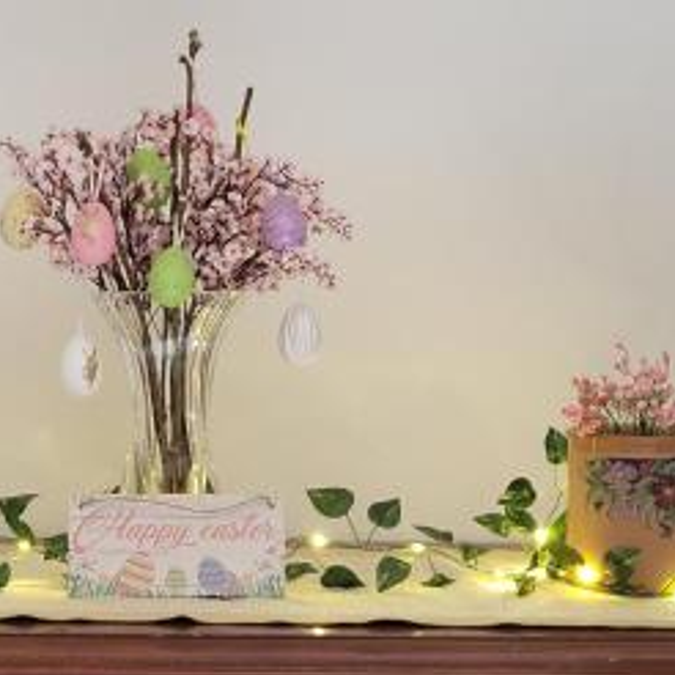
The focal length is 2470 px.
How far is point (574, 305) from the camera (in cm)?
263.1
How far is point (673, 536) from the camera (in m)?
2.255
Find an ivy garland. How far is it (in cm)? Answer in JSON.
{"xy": [20, 536], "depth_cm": 244.2}
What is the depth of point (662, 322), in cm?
263.2
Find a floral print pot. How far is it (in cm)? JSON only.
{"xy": [643, 506], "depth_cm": 225.4}
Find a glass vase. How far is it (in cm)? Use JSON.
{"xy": [168, 388], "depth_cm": 232.8}
